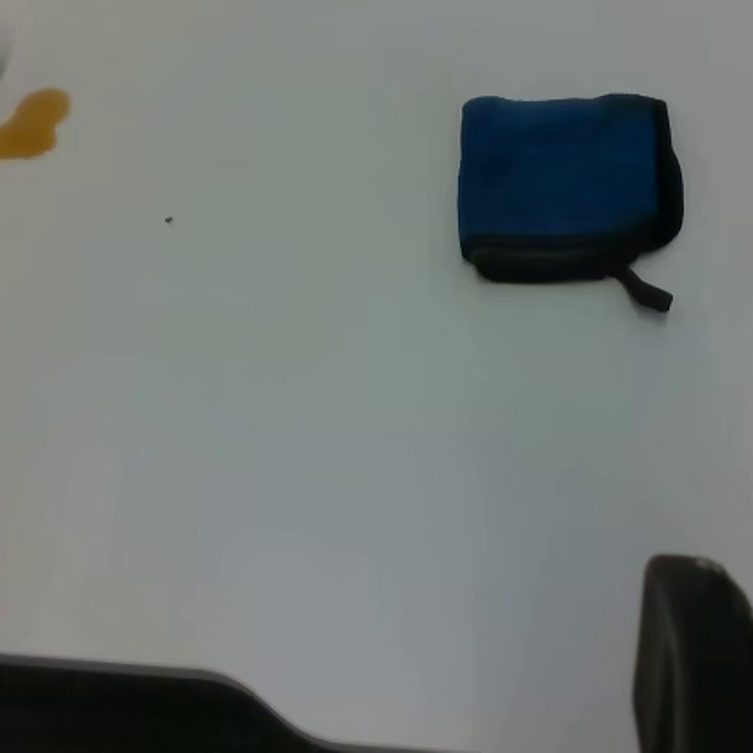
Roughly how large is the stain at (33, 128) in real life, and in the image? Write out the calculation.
True size ≈ 5.6 cm
Edges: (4, 159), (67, 94)
Size in pixels = √((67 − 4)² + (159 − 94)²) = 91 px
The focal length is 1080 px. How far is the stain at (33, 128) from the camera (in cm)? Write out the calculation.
Distance from the camera = focal length × true size ÷ size in pixels = 1080 × 5.6 ÷ 91 = 66.5 cm
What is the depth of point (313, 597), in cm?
48.0
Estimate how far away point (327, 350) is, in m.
0.546
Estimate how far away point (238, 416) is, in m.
0.530
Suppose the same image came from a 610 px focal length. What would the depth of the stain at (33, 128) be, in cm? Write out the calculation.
Distance from the camera = focal length × true size ÷ size in pixels = 610 × 5.6 ÷ 91 = 37.5 cm
